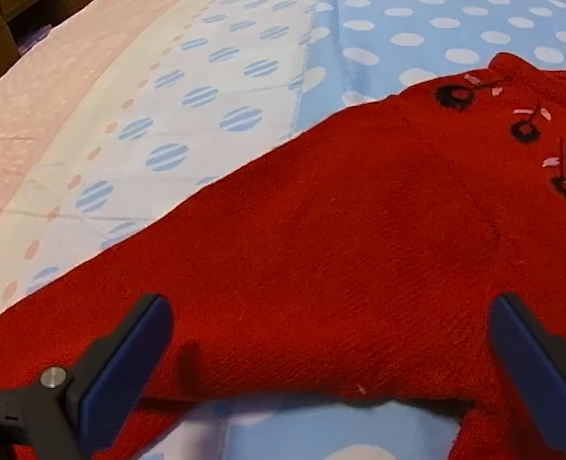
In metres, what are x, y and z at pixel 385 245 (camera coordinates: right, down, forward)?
(0.042, 0.007, 0.153)

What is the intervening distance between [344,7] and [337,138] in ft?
0.817

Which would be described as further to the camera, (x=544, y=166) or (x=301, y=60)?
(x=301, y=60)

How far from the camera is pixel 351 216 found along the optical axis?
16.8 cm

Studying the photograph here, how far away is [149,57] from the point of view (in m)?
0.353

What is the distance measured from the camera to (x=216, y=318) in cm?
13.9

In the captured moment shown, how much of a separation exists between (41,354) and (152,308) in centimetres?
8.7

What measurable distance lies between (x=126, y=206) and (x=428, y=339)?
7.11 inches

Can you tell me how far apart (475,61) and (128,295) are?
29.6 cm

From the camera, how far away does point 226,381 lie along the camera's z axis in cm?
12.3

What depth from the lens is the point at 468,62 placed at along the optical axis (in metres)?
0.257

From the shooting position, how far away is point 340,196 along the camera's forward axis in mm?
177

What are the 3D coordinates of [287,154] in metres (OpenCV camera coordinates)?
(0.002, -0.042, 0.205)

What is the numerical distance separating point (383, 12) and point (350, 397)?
1.211 feet

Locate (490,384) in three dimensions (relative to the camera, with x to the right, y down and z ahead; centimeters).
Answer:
(6.4, 5.2, 10.1)

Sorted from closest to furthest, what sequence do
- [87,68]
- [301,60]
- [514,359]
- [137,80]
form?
[514,359], [301,60], [137,80], [87,68]

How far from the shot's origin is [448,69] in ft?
0.831

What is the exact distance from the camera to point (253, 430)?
0.124 metres

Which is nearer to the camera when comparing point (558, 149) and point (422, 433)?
point (422, 433)

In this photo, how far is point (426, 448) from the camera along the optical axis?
4.10 inches

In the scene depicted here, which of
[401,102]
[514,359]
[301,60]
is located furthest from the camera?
[301,60]

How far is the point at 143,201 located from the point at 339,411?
0.527 feet
